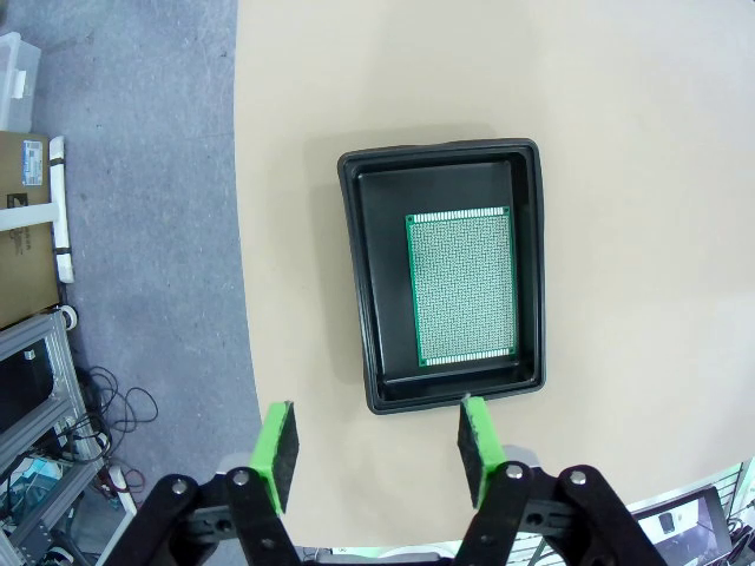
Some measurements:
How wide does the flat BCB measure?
82 mm
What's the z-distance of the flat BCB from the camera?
319 mm
